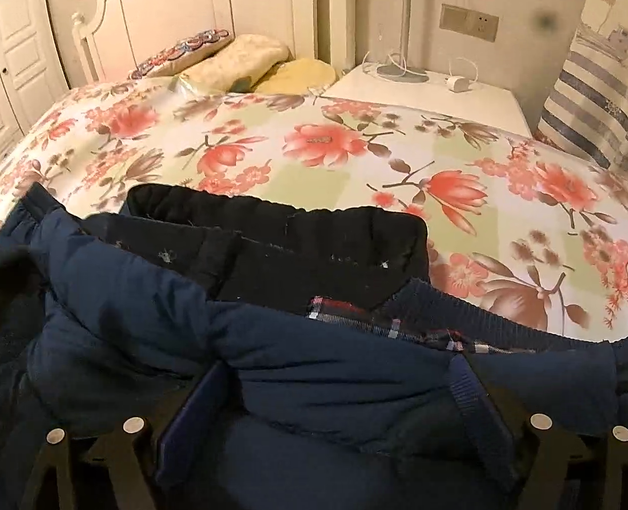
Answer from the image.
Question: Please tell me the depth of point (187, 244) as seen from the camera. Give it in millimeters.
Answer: 150 millimeters or so.

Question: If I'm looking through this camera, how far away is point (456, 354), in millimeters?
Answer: Around 96 millimeters.

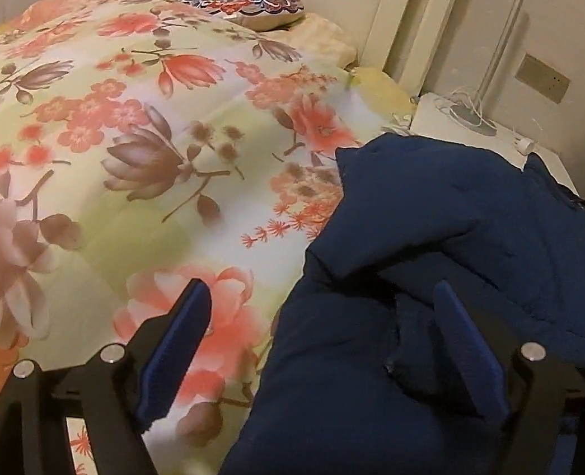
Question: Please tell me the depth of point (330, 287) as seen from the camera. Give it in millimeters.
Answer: 170 millimeters or so.

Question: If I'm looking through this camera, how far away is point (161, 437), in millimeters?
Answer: Around 124 millimeters.

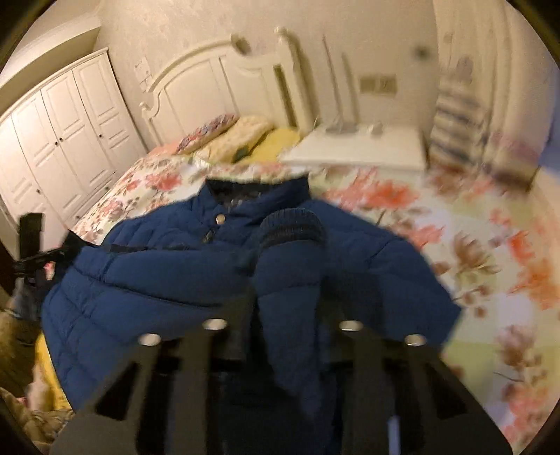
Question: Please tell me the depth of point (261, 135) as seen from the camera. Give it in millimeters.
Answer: 1019 millimeters or so.

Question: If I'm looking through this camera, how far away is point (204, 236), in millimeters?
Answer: Around 279 millimeters.

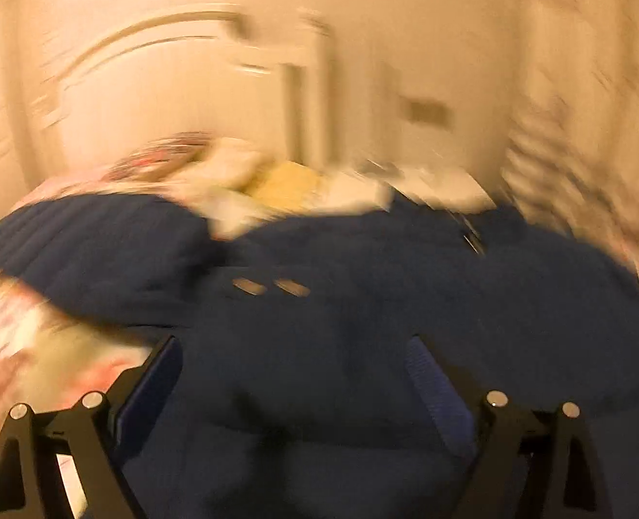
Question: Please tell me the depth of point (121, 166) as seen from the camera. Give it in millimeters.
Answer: 733 millimeters or so.

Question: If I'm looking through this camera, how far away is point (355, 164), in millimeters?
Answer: Around 987 millimeters.

